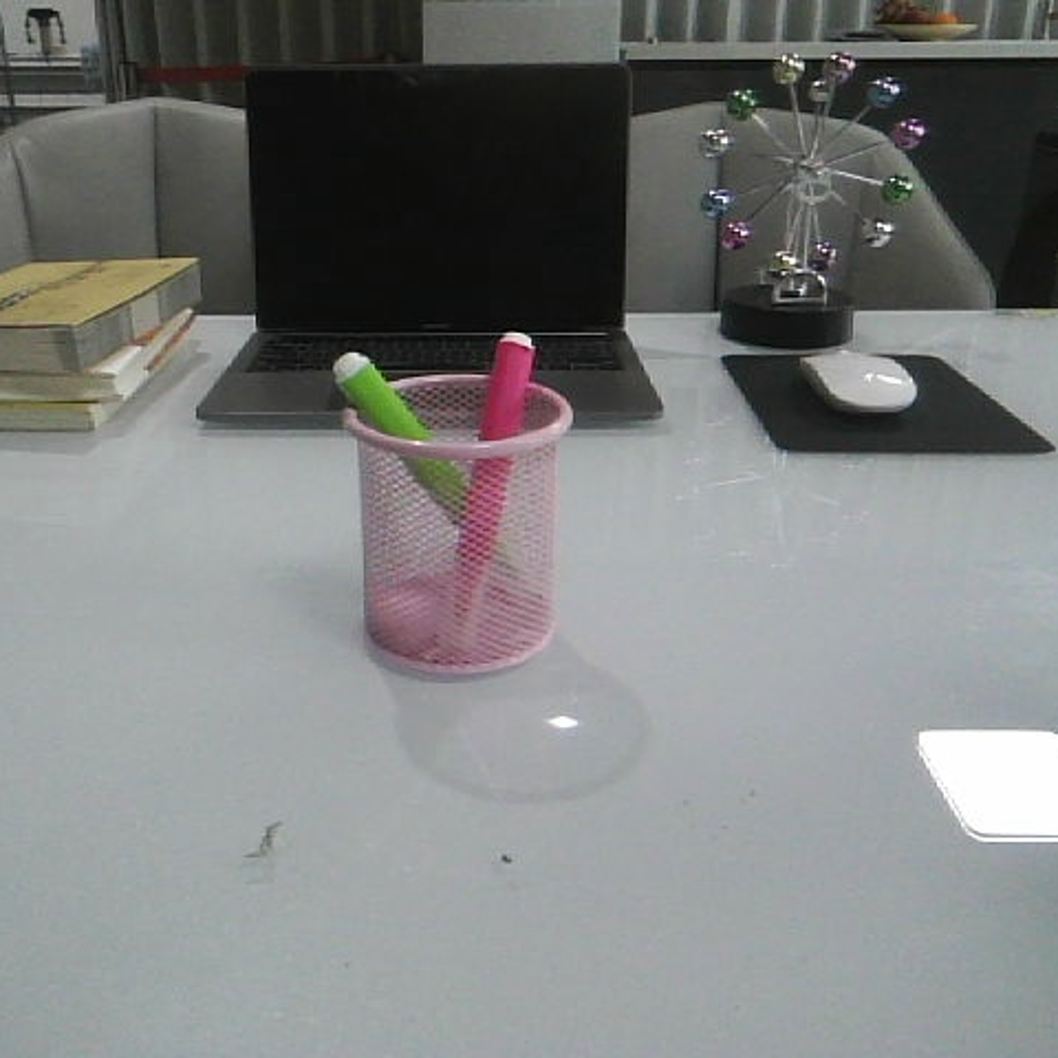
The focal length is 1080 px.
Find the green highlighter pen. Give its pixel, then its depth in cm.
(351, 373), 42.0 cm
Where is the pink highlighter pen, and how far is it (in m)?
(508, 397), 0.444 m
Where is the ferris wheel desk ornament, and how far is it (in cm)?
(790, 303), 88.0 cm
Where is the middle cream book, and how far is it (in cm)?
(109, 380), 69.7 cm
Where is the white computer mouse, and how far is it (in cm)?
(854, 380), 70.2 cm
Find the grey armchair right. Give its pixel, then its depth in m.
(719, 190), 1.142 m
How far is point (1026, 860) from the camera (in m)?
0.337
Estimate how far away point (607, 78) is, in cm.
84.2
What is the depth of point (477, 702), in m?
0.421
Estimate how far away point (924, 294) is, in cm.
102.4
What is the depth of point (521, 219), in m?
0.866
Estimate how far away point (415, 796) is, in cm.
36.9
